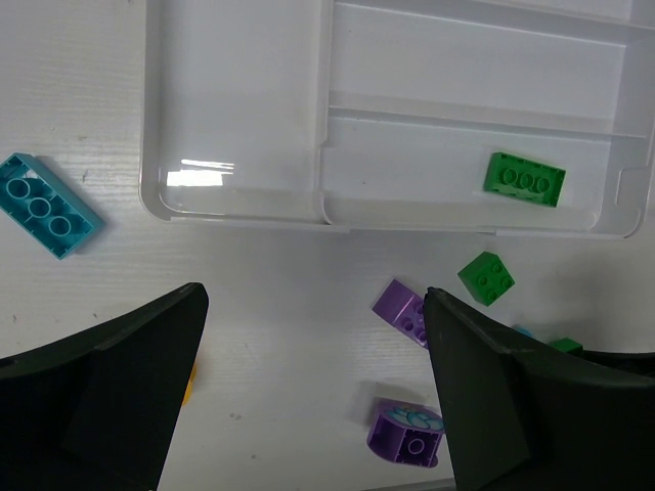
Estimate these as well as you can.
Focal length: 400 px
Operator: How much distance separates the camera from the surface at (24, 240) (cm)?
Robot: About 27.0 centimetres from the camera.
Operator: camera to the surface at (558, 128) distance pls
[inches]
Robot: Approximately 13.1 inches.
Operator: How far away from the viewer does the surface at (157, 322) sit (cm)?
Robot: Its depth is about 10.9 centimetres.
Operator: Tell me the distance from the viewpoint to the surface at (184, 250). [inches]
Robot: It's 11.5 inches away.
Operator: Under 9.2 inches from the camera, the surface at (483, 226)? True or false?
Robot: false
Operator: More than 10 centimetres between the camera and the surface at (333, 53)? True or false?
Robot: true
